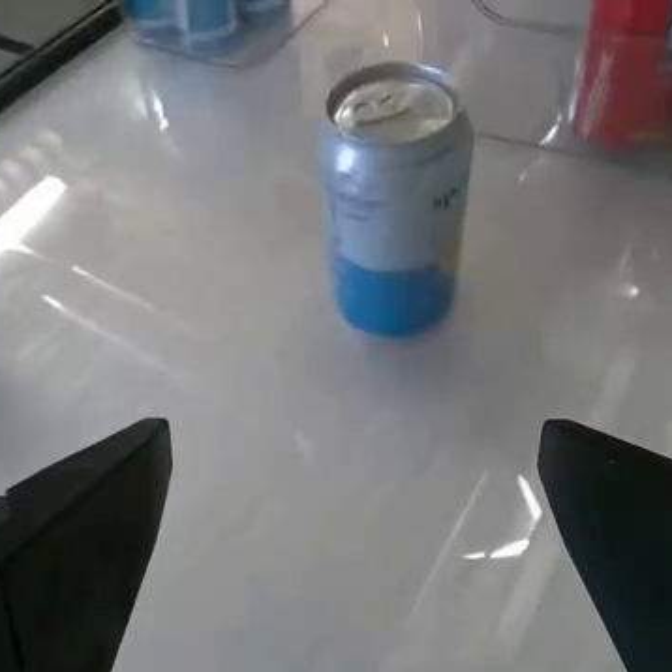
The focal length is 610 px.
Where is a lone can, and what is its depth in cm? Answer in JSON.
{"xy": [397, 198], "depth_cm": 25.2}
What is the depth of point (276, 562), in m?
0.27
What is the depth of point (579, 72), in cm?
34.7
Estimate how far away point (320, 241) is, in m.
0.37
